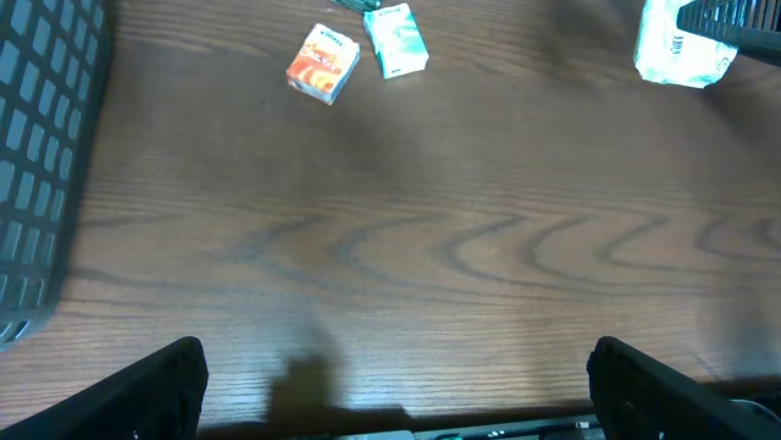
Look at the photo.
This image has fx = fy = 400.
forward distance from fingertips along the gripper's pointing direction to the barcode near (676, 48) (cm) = 24.1
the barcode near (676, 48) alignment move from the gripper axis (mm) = 207 right, 60 up
